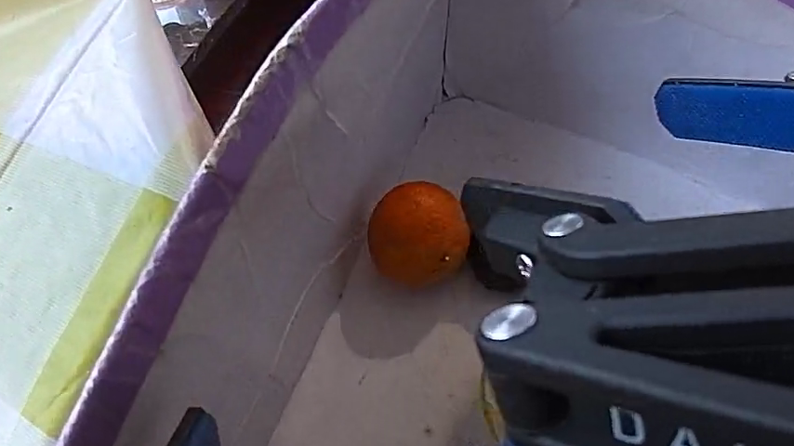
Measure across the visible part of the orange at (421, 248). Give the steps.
True size ≈ 3.8 cm
Opposite edges: (400, 184), (434, 284)
Size in pixels = sqrt((434 - 400)^2 + (284 - 184)^2) = 106 px
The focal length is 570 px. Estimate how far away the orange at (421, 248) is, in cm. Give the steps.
Distance from the camera = focal length * true size / size in pixels = 570 * 3.8 / 106 = 20.4 cm
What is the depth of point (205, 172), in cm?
11.4
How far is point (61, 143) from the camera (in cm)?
12.7
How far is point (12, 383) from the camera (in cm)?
10.4
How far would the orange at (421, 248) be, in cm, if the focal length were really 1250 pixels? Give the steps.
Distance from the camera = focal length * true size / size in pixels = 1250 * 3.8 / 106 = 44.8 cm
